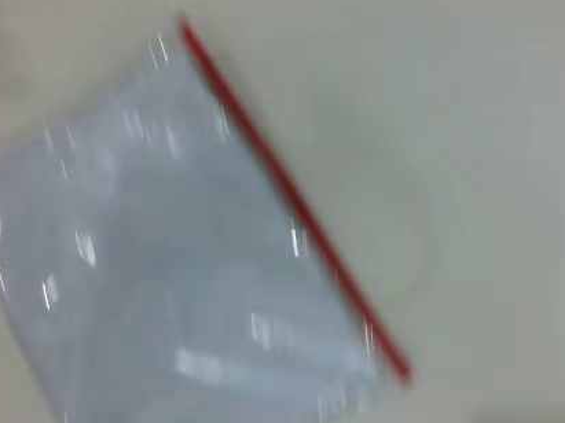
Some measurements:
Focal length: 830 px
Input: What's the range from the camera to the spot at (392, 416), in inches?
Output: 21.9
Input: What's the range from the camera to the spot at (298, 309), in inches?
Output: 22.9
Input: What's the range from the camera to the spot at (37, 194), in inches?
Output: 24.9
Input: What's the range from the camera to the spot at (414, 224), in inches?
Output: 23.1
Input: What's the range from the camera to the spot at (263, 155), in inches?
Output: 24.1
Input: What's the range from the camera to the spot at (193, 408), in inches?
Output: 22.7
